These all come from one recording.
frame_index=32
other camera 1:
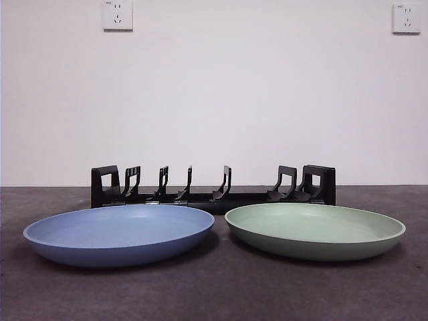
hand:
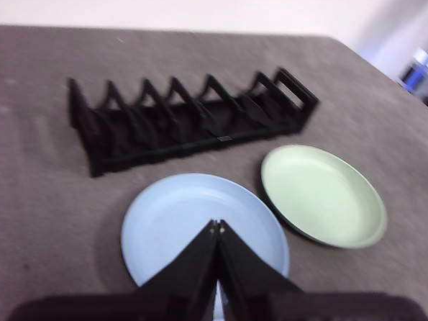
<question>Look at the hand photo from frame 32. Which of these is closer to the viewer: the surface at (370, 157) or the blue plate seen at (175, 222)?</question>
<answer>blue plate seen at (175, 222)</answer>
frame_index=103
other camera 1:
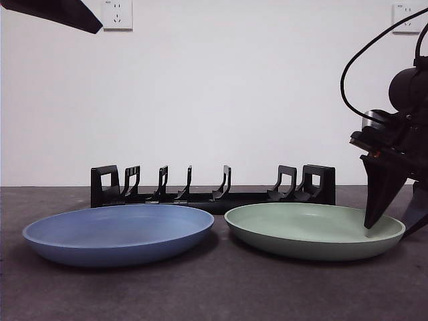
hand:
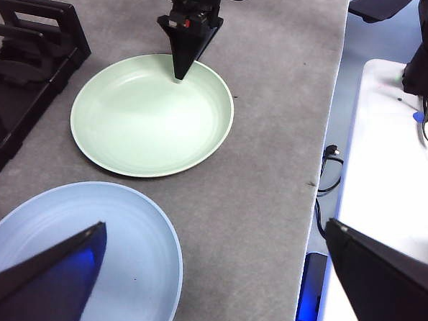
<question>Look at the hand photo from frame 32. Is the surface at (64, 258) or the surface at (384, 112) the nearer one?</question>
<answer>surface at (64, 258)</answer>
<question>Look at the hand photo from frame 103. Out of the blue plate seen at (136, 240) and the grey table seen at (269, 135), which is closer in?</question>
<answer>blue plate</answer>
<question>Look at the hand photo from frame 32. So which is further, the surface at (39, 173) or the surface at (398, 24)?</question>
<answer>surface at (398, 24)</answer>
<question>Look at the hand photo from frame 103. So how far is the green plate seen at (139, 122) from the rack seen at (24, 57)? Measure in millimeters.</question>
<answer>199</answer>
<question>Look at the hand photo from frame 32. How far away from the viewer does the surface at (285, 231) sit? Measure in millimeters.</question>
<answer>452</answer>
